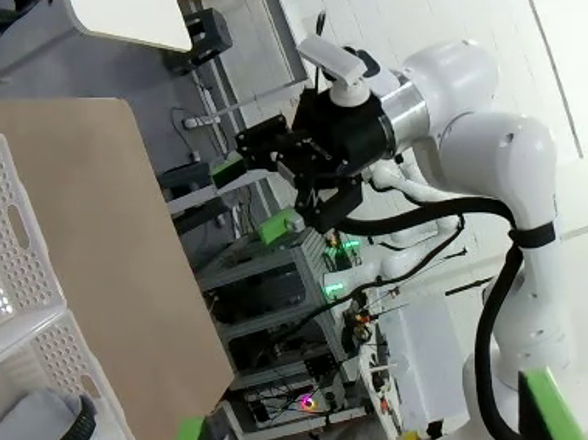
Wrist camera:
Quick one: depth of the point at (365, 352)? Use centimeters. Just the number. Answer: 268.3
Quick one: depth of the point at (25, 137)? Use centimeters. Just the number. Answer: 72.7
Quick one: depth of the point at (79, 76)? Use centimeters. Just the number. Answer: 247.9
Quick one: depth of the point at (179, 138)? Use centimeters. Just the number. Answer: 337.9
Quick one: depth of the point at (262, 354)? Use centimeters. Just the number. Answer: 303.7
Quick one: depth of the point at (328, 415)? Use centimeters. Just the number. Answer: 300.4
